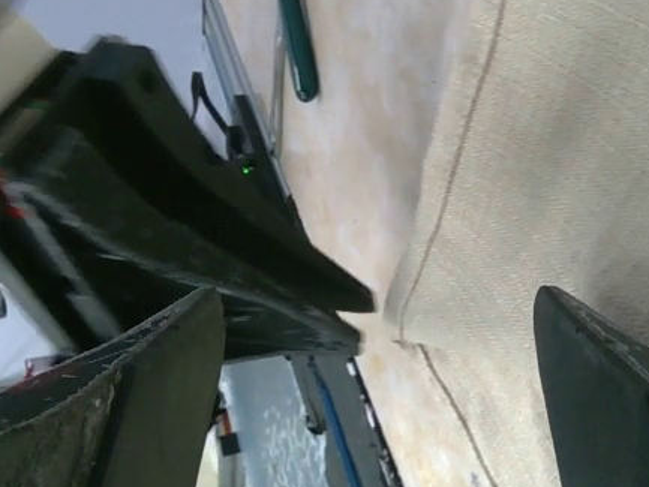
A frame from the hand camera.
Prompt: Compare the depth of the point at x=582, y=283 and the point at x=68, y=460; which is closer to the camera?
Response: point at x=68, y=460

Prompt: distance from camera to the point at x=219, y=230? Use cm. Number only.
Response: 22.9

Prompt: camera to the point at x=201, y=188 distance pls
Use cm. Number only.
Response: 21.8

Prompt: depth from camera for the point at x=345, y=460
Use cm. Number only.
Response: 40.7

